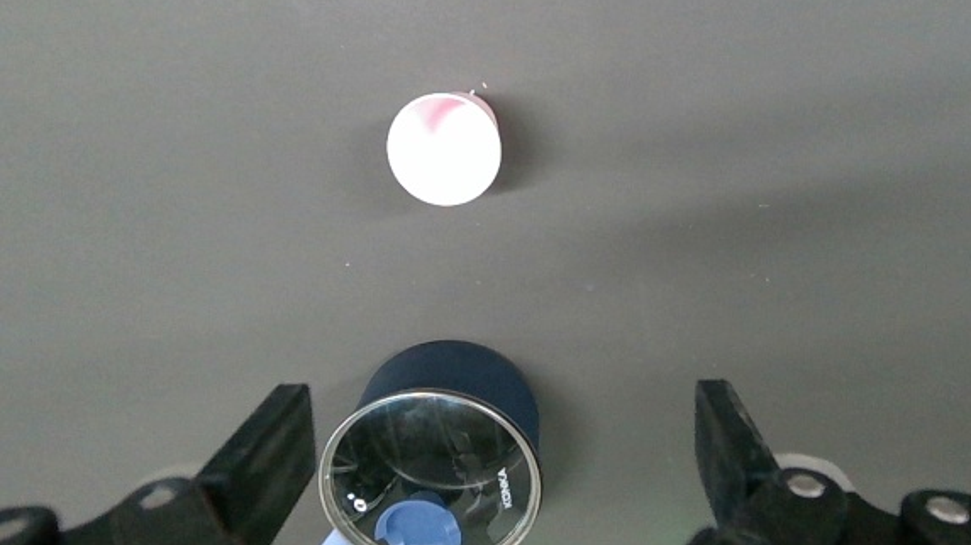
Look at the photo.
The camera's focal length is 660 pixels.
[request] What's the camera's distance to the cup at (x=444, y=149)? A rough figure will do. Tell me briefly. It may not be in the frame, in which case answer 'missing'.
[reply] The range from the camera to the cup at (x=444, y=149) is 45 centimetres.
